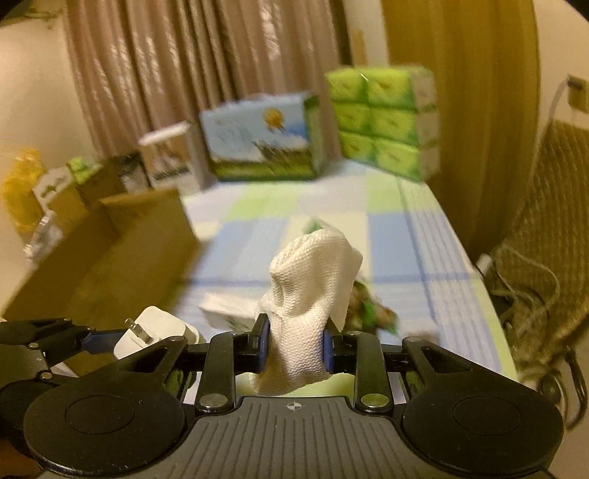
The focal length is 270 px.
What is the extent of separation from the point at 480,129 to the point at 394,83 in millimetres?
356

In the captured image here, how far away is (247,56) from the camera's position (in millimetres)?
1191

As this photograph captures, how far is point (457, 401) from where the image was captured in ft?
0.166

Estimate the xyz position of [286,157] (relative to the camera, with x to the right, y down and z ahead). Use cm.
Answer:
(-1.7, -22.6, 61.5)

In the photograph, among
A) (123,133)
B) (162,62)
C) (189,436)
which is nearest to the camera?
(189,436)

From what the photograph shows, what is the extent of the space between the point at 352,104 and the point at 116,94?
1679mm

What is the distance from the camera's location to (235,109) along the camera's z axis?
0.573 metres

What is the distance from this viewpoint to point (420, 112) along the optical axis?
0.462m

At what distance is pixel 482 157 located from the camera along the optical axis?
2.100 feet

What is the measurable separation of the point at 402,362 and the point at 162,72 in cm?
180.5

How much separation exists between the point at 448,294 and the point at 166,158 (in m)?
0.680

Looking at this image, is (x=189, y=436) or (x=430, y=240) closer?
(x=189, y=436)

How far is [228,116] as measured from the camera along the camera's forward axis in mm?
587

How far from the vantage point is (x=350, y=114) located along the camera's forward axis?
0.614 m

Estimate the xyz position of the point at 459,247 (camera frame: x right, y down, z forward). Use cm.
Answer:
(26.6, -1.2, 38.7)

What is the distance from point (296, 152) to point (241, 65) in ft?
3.407

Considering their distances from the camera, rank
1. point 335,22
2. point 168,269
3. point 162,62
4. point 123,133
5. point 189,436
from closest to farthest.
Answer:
point 189,436 → point 168,269 → point 335,22 → point 162,62 → point 123,133

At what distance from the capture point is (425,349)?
0.079m

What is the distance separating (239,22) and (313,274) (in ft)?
5.188

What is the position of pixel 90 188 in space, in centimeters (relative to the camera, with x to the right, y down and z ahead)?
(-99.2, -32.4, 104.6)

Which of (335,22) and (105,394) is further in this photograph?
(335,22)

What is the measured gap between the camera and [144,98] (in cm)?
132.1
